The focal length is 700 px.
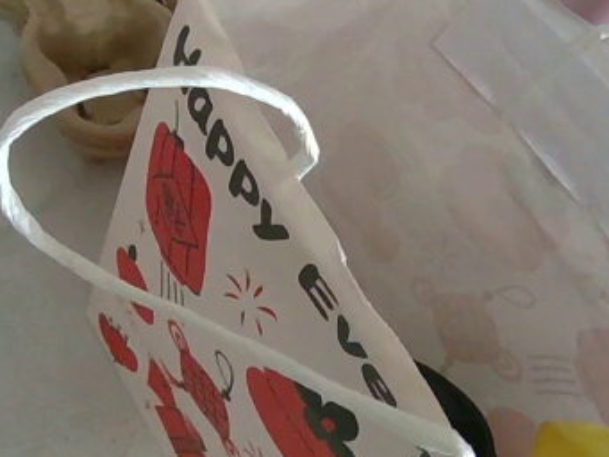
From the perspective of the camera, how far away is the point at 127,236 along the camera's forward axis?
29.0 cm

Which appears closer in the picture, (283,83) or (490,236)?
(283,83)

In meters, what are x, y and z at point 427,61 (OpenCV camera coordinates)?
(0.049, -0.067, 0.283)

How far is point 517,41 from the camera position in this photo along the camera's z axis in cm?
25.4

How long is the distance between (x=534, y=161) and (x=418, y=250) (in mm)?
82

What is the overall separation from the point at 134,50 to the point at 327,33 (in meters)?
0.237

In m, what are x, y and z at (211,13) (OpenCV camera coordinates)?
(-0.024, -0.056, 0.180)

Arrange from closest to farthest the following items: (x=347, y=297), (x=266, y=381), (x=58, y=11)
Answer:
(x=347, y=297)
(x=266, y=381)
(x=58, y=11)

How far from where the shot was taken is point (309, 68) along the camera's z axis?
278mm

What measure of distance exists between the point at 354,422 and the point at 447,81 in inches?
5.94

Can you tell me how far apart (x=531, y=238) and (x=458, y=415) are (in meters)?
0.082

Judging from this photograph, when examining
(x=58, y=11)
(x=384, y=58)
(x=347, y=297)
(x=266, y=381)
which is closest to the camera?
(x=347, y=297)

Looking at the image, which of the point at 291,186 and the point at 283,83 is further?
the point at 283,83

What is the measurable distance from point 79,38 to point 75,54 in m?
0.012

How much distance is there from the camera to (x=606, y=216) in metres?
0.263

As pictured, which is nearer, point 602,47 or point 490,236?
point 602,47

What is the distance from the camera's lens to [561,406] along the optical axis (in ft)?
1.020

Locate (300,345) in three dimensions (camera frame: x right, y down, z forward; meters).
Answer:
(-0.001, 0.032, 0.193)

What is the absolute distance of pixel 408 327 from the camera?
366mm

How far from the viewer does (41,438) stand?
361 millimetres

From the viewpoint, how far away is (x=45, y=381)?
1.227 feet

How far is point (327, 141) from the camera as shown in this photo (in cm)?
34.5

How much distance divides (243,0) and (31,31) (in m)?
0.247
